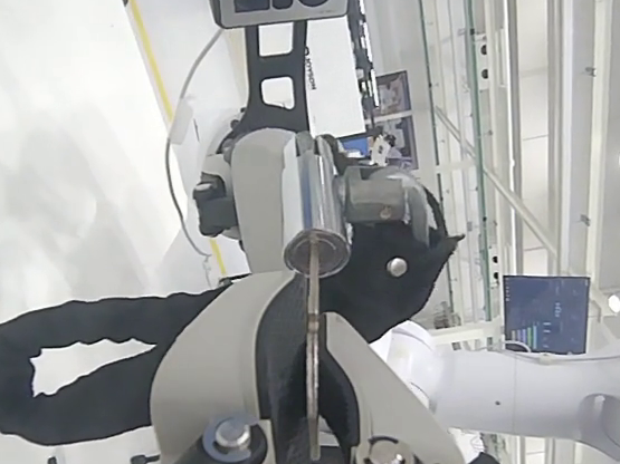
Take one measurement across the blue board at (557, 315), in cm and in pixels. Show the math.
Physical size: about 56.3 cm
Edge pixels: (504, 315), (588, 315)
Size in the image = 588 - 504 = 84 px
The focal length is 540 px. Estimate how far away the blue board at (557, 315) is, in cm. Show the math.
Distance = focal length * physical size / size in the image = 540 * 56.3 / 84 = 361.9 cm
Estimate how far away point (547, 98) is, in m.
4.531
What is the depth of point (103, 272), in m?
0.442
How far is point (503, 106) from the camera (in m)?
4.780
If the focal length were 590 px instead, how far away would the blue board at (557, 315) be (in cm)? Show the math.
Distance = focal length * physical size / size in the image = 590 * 56.3 / 84 = 395.4 cm
